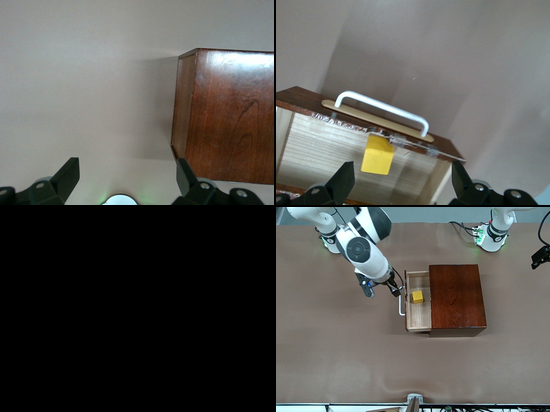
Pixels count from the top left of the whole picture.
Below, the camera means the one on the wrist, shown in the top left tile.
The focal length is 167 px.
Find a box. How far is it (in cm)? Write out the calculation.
Pixel: (231, 115)
Edge pixels: (221, 180), (228, 50)
Span in pixels = √((228 − 221)² + (180 − 50)²) = 130 px
Actual span ≈ 33.8 cm
Distance from the camera = focal length × actual span ÷ span in pixels = 167 × 33.8 ÷ 130 = 43.4 cm
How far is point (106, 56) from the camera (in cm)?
59.9
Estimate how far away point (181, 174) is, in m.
0.135
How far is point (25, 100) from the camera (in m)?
0.640
